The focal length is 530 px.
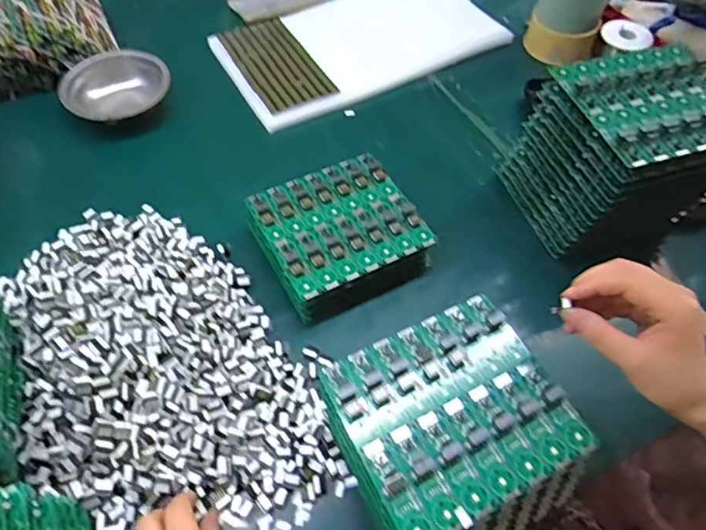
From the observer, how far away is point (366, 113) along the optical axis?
0.677 m

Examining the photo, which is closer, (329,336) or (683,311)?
(683,311)

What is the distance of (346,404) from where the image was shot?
37.0cm

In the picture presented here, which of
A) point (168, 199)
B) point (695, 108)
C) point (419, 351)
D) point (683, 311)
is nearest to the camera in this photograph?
point (683, 311)

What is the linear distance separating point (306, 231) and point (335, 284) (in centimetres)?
6.7

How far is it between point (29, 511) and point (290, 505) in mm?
180

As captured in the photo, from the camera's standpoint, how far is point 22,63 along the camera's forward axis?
0.663 metres

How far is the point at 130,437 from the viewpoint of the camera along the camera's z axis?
1.336 ft

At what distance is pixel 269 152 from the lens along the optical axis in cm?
65.3

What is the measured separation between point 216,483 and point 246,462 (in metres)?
0.028

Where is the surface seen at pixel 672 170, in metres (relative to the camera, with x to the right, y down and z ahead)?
(0.289, -0.085, 0.473)

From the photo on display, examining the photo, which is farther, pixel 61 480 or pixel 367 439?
pixel 61 480

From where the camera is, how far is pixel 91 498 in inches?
15.83

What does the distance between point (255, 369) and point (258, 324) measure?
5.7 centimetres

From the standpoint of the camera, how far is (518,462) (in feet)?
1.152

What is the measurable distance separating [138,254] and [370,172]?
247 mm

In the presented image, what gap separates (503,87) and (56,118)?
601 mm

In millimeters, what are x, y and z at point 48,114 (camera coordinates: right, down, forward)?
(-401, -198, 703)

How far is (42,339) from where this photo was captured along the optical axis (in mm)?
437

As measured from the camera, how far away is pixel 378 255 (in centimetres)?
50.8

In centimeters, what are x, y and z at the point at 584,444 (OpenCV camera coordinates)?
(15.9, 12.3, 35.7)

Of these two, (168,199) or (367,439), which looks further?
(168,199)

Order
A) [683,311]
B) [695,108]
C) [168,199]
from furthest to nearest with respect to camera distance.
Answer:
[168,199]
[695,108]
[683,311]
